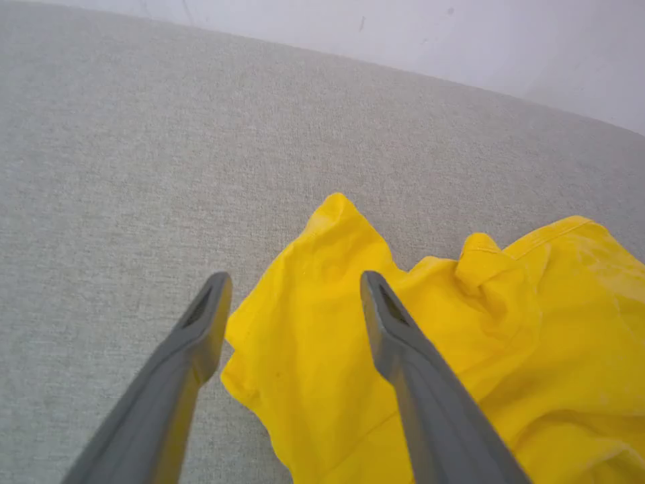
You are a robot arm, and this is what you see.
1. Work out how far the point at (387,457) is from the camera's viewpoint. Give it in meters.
Close to 0.15 m.
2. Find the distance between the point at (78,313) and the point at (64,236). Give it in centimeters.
Roughly 5 cm.
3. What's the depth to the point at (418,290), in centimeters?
Maybe 20 cm.
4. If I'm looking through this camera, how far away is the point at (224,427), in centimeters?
The point at (224,427) sits about 16 cm away.
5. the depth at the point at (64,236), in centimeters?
Roughly 18 cm.
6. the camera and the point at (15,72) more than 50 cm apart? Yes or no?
no
